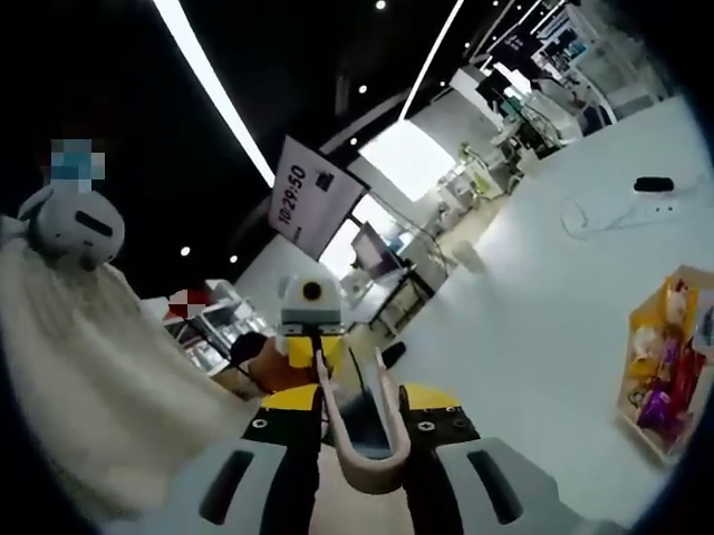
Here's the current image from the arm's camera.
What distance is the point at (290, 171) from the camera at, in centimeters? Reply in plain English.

Relative to the camera, the point at (290, 171) sits at a depth of 83 cm.

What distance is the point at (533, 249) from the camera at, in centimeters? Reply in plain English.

Relative to the camera, the point at (533, 249) sits at a depth of 45 cm.

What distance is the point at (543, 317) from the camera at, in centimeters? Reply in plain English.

Relative to the camera, the point at (543, 317) sits at a depth of 30 cm.

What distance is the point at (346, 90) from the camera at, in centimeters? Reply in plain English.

Relative to the camera, the point at (346, 90) sits at a depth of 287 cm.

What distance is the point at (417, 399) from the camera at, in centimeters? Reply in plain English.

Relative to the camera, the point at (417, 399) sits at a depth of 8 cm.

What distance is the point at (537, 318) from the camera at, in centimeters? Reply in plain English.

Relative to the camera, the point at (537, 318) sits at a depth of 31 cm.

